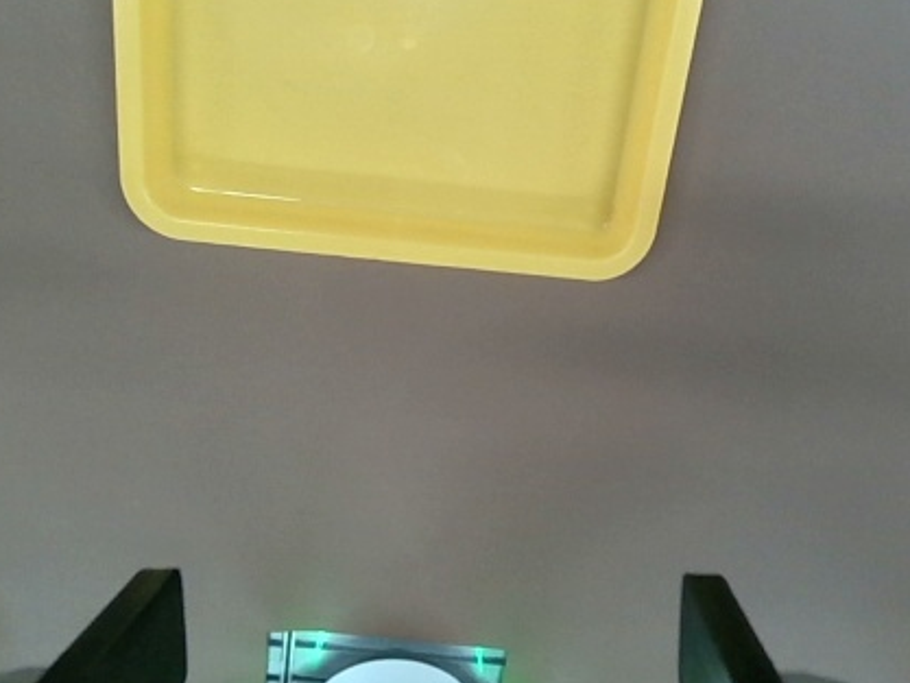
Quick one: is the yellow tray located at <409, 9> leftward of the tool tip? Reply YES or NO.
YES
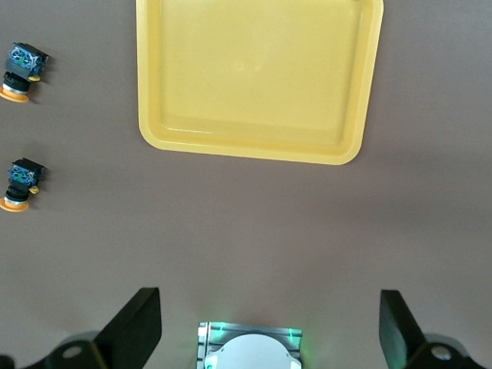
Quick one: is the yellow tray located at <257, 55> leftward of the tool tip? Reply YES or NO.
YES
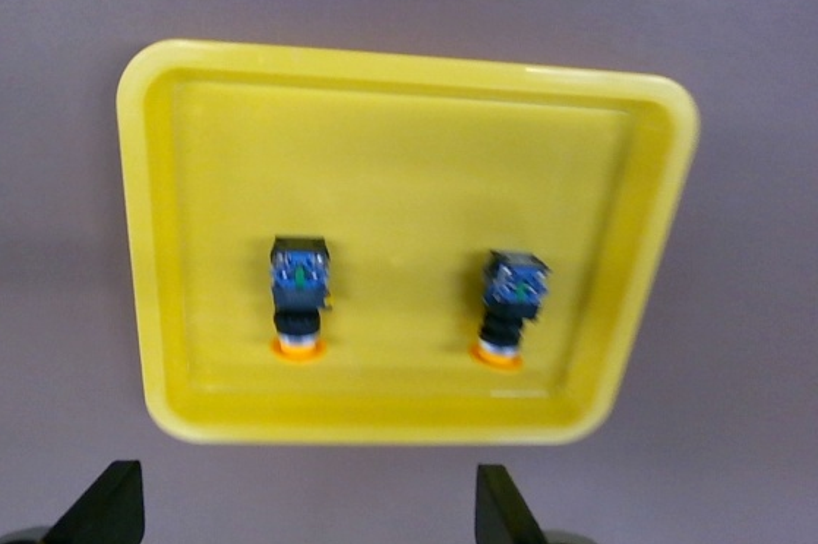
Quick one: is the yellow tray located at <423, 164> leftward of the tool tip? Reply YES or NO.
NO
